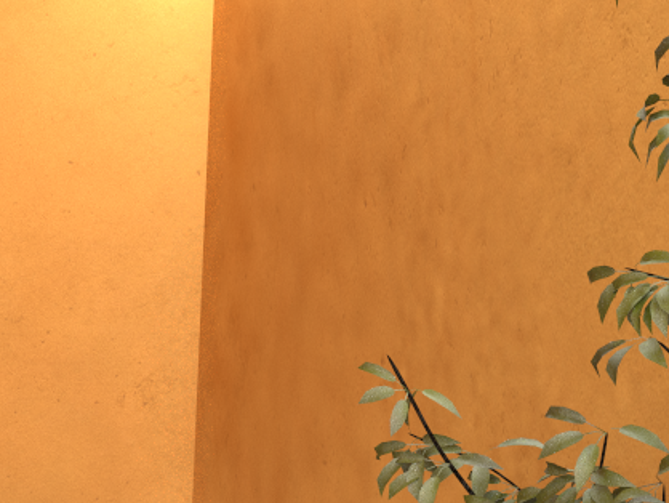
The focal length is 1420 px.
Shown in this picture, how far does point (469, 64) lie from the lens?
3154mm

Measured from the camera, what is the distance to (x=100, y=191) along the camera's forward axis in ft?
15.6

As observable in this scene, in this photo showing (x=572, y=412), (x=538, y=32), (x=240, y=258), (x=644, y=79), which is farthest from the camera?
(x=240, y=258)

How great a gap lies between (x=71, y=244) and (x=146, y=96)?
545mm

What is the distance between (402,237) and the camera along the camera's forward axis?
3.46 meters

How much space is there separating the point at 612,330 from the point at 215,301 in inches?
92.7

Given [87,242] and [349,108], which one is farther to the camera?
[87,242]

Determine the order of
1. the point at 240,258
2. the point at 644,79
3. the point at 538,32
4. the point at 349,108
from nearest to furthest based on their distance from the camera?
the point at 644,79 → the point at 538,32 → the point at 349,108 → the point at 240,258

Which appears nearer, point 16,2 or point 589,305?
point 589,305

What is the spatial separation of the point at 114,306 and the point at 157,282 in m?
0.17

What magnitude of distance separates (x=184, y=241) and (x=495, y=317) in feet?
6.74

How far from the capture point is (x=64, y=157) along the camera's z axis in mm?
4704

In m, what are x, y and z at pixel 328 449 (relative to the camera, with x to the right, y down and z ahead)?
(-0.01, 0.54, 3.86)

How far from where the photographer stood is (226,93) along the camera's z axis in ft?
15.5

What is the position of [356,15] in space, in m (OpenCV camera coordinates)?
(0.06, -0.62, 3.74)

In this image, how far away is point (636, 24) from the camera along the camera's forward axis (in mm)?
2564

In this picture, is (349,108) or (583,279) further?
(349,108)

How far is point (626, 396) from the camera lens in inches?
101

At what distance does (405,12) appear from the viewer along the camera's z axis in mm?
3466

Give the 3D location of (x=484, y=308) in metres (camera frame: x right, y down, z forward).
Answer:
(0.33, 0.12, 3.07)

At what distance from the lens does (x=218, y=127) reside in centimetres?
478

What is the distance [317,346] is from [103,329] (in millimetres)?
1121

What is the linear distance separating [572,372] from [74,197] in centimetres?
242
